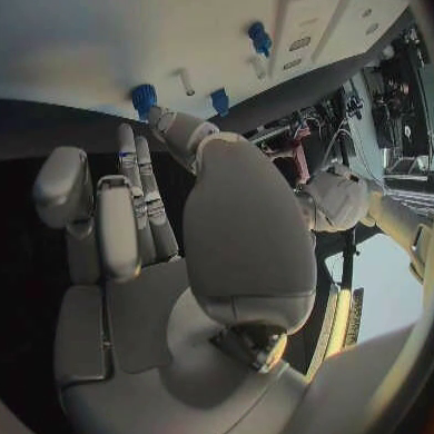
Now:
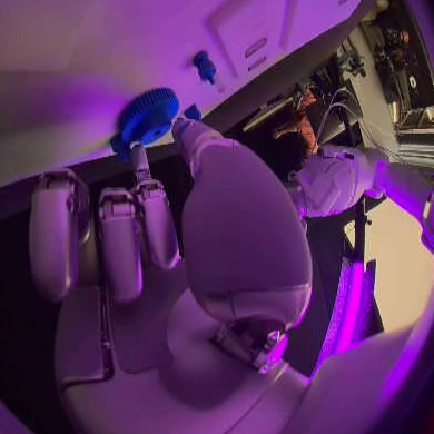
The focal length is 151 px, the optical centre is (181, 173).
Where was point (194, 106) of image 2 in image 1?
[222, 91]
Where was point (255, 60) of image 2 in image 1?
[293, 59]
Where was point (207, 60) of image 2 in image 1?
[264, 33]
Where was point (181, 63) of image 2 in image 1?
[241, 26]
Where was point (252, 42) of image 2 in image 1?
[299, 37]
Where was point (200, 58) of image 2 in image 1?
[257, 30]
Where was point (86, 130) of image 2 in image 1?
[116, 56]
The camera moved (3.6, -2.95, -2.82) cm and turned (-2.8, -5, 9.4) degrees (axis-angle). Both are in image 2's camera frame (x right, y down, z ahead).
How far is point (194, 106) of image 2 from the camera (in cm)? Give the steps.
In image 1: (222, 91)
Lens distortion: too large to triangulate
Depth by eye ≈ 19.2 cm
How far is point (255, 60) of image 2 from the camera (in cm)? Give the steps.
In image 1: (293, 59)
Lens distortion: too large to triangulate
Depth by eye ≈ 13.9 cm
